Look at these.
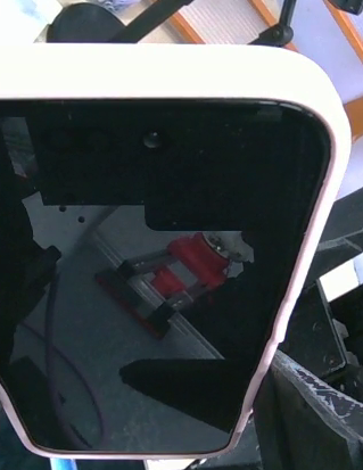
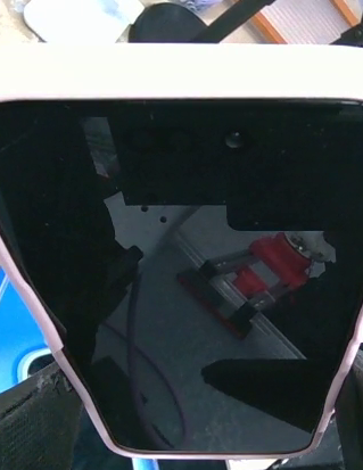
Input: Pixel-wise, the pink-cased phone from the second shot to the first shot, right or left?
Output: left
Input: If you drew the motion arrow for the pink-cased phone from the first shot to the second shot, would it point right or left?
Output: right
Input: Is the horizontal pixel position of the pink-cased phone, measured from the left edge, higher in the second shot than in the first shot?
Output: yes
